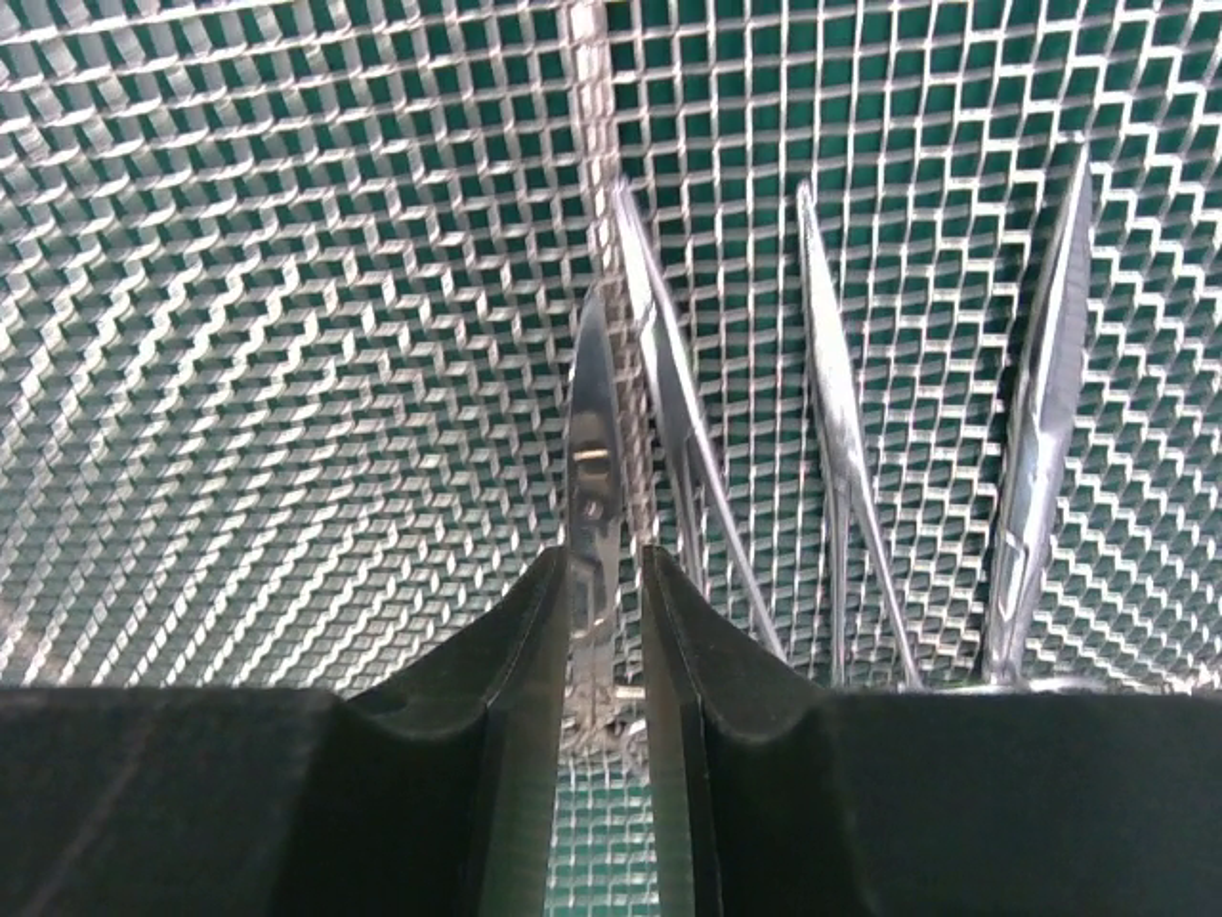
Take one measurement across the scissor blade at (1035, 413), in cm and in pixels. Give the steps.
Actual span ~ 1.1 cm
Endpoints: (1012, 410), (1074, 420)
Span in pixels = sqrt((1074 - 1012)**2 + (420 - 410)**2) = 63 px
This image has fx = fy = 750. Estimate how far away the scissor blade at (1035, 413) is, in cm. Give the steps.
Distance = focal length * actual span / span in pixels = 750 * 1.1 / 63 = 13.1 cm
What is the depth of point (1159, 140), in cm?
11.4
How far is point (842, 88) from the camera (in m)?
0.11
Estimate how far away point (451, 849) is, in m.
0.06
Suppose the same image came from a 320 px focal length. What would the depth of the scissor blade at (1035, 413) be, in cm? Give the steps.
Distance = focal length * actual span / span in pixels = 320 * 1.1 / 63 = 5.6 cm
